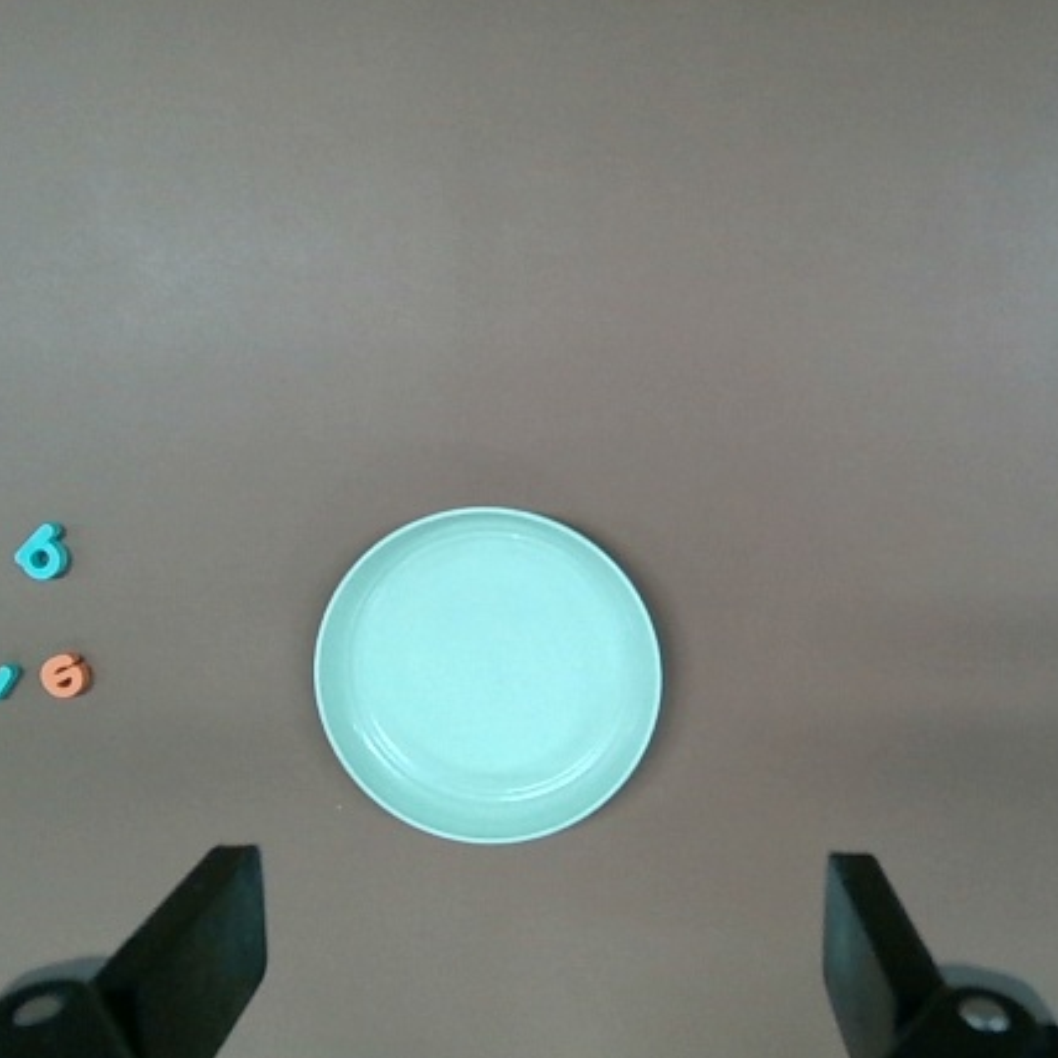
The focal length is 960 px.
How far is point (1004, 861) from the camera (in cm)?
57.7
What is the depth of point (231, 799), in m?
0.588
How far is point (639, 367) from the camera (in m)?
0.544
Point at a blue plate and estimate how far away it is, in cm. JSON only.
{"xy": [488, 656], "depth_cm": 56.5}
